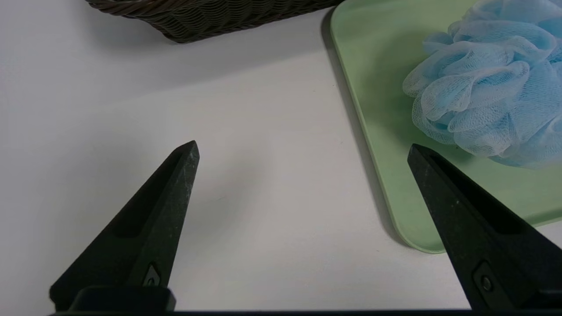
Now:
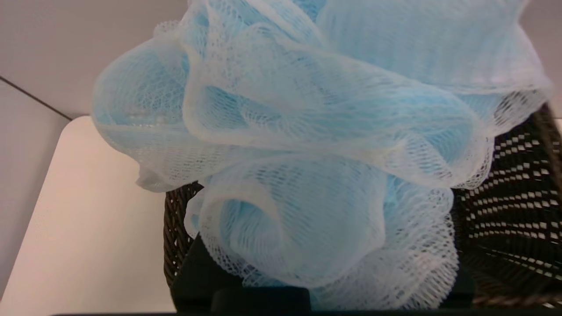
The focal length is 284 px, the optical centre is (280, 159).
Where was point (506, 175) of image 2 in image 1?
out of view
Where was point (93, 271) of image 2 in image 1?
[14, 103]
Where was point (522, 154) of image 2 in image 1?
out of view
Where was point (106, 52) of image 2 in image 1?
out of view
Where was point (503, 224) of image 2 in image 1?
out of view
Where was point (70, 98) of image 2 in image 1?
out of view
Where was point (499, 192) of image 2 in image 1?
out of view
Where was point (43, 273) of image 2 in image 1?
out of view
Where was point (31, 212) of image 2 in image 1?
out of view
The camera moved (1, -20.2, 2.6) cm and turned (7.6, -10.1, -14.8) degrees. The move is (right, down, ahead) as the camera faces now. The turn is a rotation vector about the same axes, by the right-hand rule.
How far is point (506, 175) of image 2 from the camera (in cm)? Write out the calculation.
In image 1: out of view, so can't triangulate
Depth by eye ≈ 24.2 cm
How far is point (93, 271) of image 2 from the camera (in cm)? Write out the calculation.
In image 1: (14, 103)
Lens distortion: small
Without the rotation = (14, 103) rotated by (-7.6, 10.1, 14.8) degrees = (115, 95)
Parallax in y = 95 - 271 = -176 px
Pixels from centre = 95 - 159 = -64 px
Depth = (focal length · move down - pixels from centre · move ahead) / parallax = (284 · (-20.2) - (-64) · 2.6) / (-176) = (-5736.8 - (-166.4)) / (-176) = -5570.4 / (-176) = 31.6 cm
